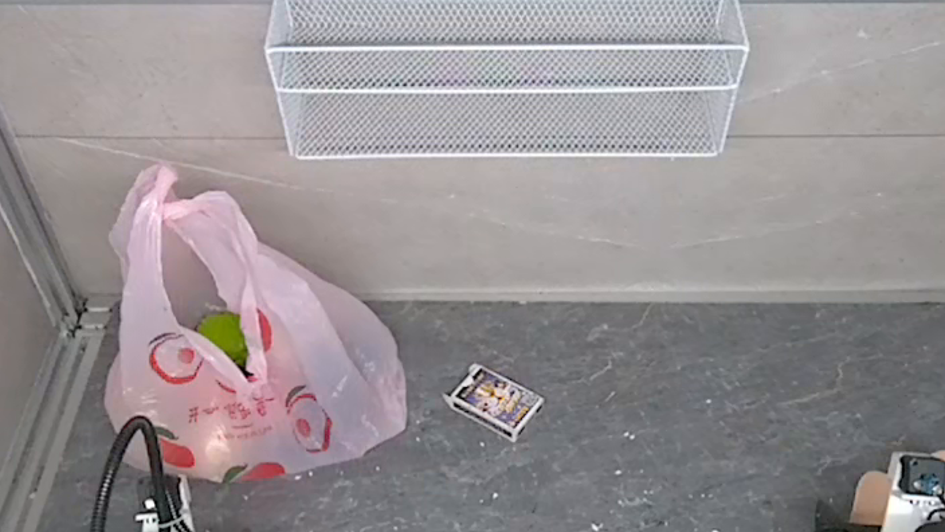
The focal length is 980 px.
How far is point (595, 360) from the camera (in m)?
1.178
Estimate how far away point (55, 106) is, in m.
1.060
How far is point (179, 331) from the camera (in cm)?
92.6
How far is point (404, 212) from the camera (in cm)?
117.1
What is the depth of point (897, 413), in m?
1.127
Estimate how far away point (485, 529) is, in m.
1.022
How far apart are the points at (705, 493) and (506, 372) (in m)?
0.267
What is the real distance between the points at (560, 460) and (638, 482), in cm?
8.8
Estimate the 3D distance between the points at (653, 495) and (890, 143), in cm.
48.0
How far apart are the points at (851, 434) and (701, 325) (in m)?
0.223
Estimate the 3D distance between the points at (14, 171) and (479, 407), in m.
0.584
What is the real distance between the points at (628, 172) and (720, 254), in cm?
17.4
